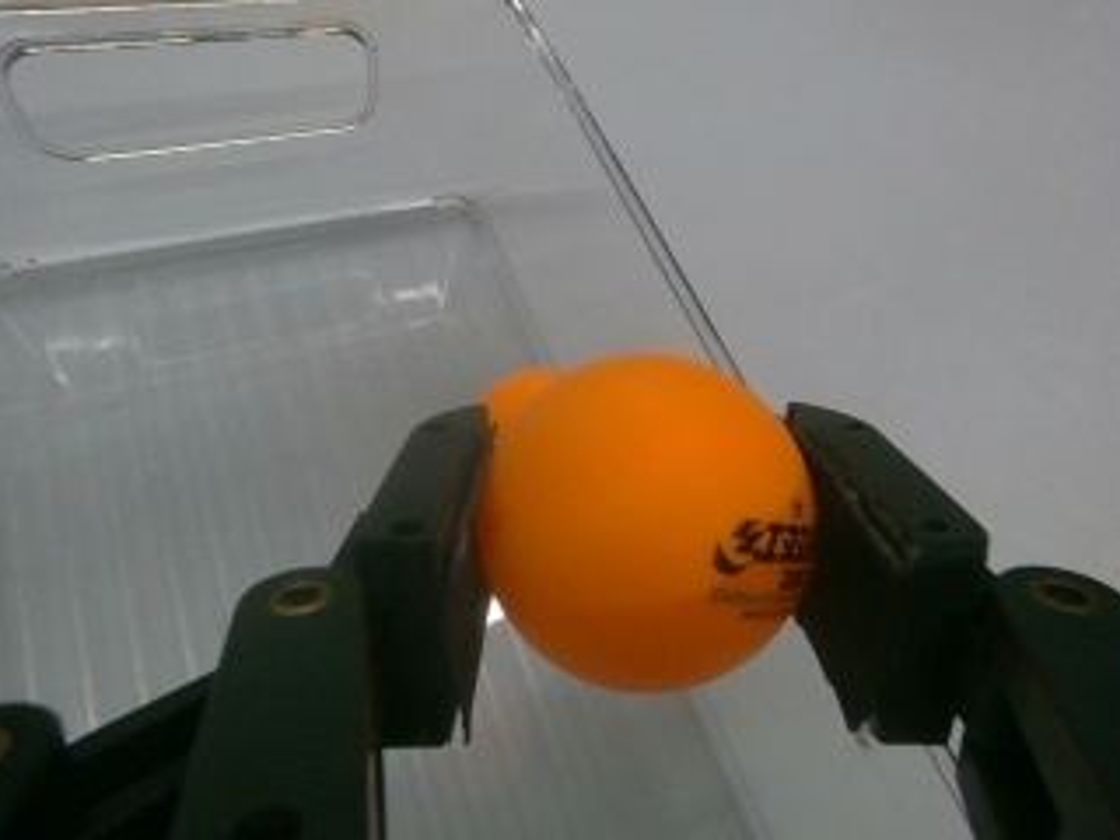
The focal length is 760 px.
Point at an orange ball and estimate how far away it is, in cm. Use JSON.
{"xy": [649, 502], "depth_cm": 6.8}
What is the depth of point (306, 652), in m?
0.062
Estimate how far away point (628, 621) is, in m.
0.075
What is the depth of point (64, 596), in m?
0.176
